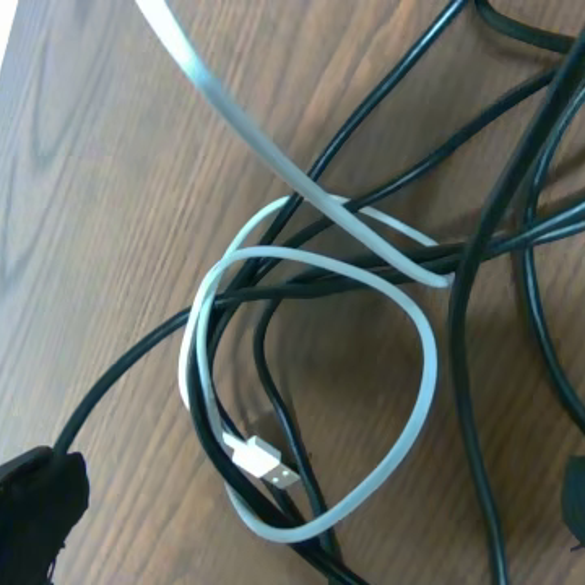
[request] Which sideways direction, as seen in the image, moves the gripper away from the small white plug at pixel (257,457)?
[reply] right
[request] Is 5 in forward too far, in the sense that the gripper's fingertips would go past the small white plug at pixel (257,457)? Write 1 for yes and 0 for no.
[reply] 1
